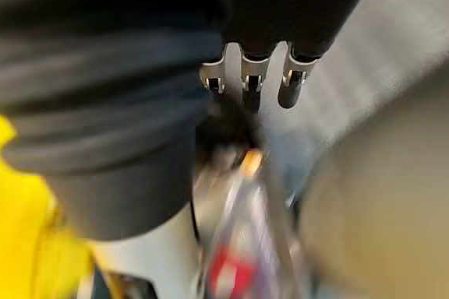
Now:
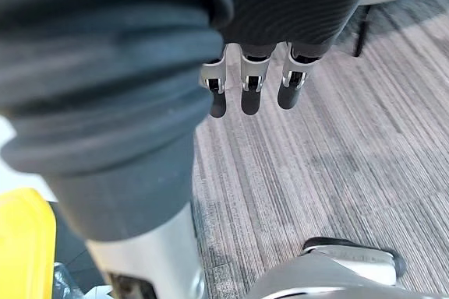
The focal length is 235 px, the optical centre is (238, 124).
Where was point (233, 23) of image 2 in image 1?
on the gripper
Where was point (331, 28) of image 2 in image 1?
on the gripper
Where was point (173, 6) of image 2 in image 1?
on the gripper
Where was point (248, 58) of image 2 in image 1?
on the gripper
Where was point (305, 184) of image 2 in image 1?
out of view
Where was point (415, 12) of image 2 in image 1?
out of view
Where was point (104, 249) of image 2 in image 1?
on the gripper
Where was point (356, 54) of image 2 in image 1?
out of view
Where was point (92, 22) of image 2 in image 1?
on the gripper
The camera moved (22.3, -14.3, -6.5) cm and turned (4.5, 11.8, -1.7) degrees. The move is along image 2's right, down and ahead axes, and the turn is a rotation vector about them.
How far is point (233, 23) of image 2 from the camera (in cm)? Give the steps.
Match in image 1: it moves with the camera, so can't triangulate
Depth by eye ≈ 7.4 cm
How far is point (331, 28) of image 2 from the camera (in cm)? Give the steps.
Match in image 1: it moves with the camera, so can't triangulate
Depth by eye ≈ 8.2 cm
